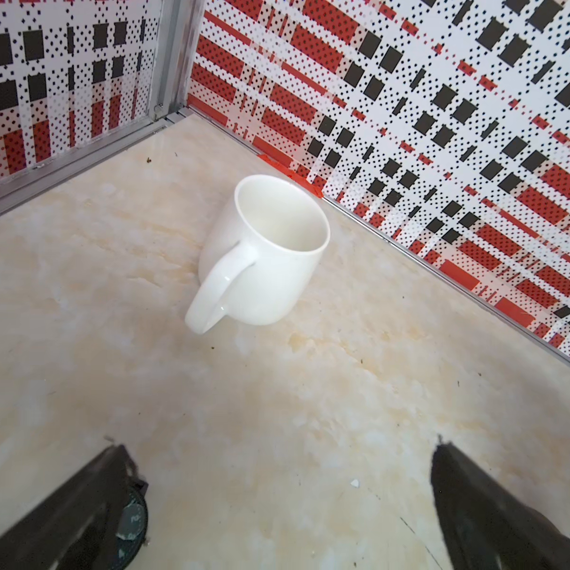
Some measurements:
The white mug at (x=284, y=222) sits 211 mm from the gripper's fingertips.
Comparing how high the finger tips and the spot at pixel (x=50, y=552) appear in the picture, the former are higher.
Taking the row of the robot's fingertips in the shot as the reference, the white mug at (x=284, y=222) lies above it.
